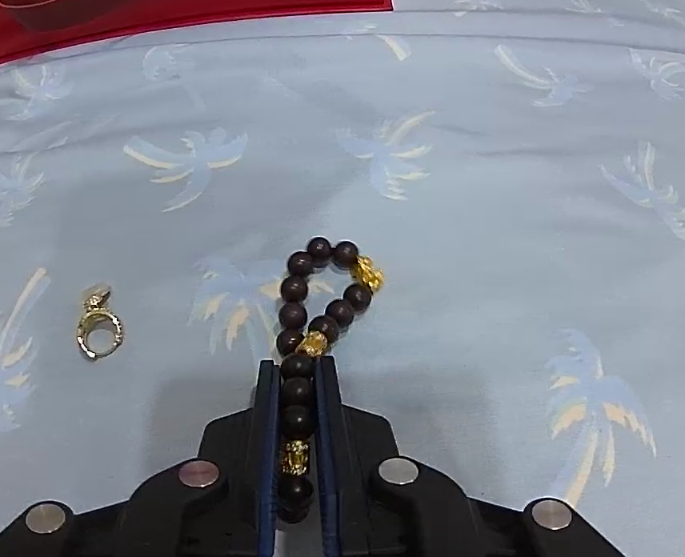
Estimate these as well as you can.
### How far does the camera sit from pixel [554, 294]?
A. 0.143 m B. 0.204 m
A.

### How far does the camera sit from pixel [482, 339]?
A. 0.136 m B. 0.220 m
A.

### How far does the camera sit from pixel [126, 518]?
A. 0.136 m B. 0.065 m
B.

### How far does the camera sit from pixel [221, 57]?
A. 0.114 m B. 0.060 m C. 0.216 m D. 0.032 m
C.

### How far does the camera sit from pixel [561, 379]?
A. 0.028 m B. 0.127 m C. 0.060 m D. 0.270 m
B.

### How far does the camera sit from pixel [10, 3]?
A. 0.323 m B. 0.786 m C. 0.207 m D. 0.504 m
C.

